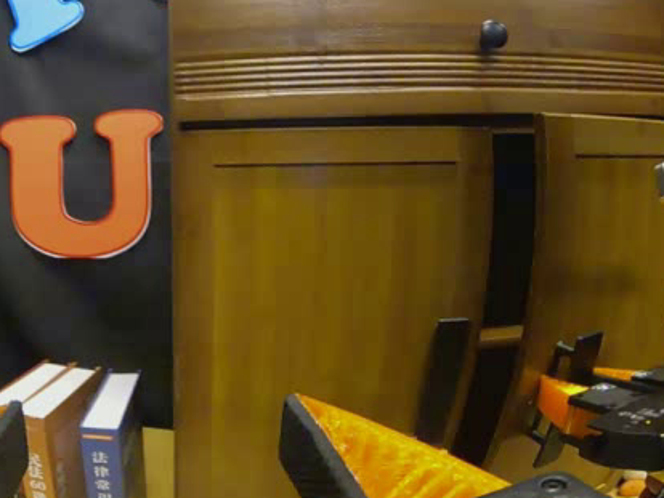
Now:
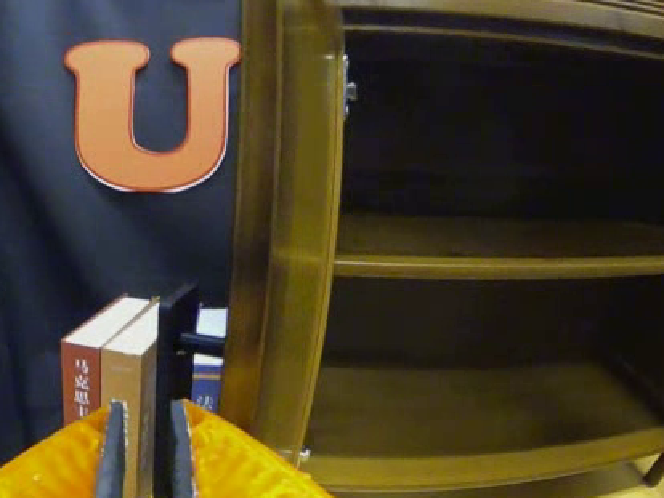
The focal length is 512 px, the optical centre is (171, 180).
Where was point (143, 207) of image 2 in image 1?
[77, 272]
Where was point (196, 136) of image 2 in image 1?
[122, 205]
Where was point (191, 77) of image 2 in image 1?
[115, 149]
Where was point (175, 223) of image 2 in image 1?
[108, 287]
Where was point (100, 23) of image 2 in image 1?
[29, 97]
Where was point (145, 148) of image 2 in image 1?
[75, 218]
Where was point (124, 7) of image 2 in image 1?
[51, 80]
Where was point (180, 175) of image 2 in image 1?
[109, 242]
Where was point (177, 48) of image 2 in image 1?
[101, 121]
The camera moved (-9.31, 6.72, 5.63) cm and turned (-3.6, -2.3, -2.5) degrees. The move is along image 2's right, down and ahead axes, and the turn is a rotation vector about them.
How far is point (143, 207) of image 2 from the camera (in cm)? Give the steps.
In image 1: (77, 272)
Lens distortion: too large to triangulate
Depth by eye ≈ 84.7 cm
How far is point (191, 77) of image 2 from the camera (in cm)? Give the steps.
In image 1: (115, 149)
Lens distortion: too large to triangulate
Depth by eye ≈ 80.2 cm
